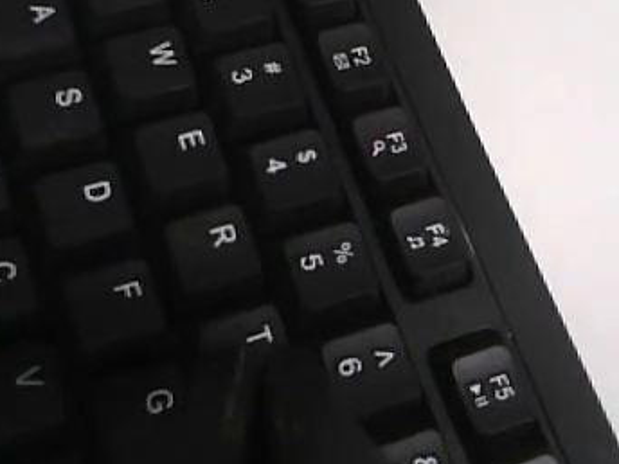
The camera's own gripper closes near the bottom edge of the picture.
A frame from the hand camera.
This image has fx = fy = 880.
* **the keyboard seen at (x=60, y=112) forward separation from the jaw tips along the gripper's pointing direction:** 5.4cm
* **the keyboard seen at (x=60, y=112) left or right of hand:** left
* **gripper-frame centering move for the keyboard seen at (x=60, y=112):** left by 3.4cm, up by 3.4cm
